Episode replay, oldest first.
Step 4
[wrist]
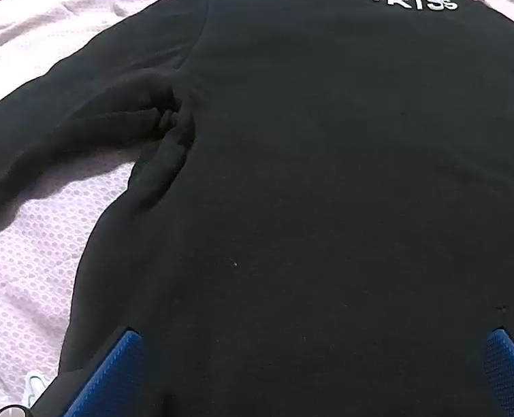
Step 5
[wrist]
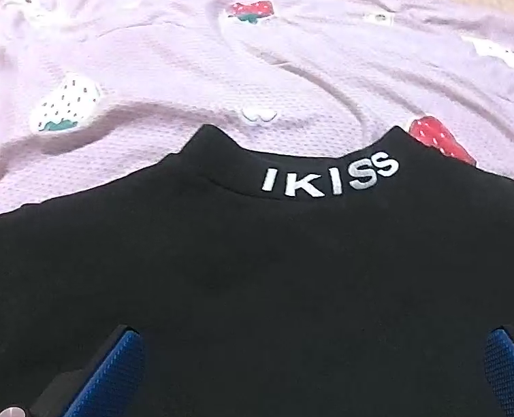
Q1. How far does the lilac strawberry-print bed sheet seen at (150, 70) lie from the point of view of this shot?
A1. 13.2 inches.

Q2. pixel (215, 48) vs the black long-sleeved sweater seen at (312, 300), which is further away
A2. Pixel (215, 48).

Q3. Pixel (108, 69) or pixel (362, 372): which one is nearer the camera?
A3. Pixel (362, 372).

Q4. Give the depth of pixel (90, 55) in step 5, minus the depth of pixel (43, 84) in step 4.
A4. 2.4 inches.

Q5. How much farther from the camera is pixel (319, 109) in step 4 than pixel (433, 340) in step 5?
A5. 2.2 inches.

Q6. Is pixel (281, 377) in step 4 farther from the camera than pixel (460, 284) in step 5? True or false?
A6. False.

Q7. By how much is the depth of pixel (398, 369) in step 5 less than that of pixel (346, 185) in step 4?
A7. 1.1 inches.

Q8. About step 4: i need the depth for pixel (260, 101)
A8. 9.8 inches.

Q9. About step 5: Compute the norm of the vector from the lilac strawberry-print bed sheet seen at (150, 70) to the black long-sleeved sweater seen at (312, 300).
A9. 9.5 inches.

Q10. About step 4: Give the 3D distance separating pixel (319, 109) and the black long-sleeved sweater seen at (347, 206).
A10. 2.9 inches.

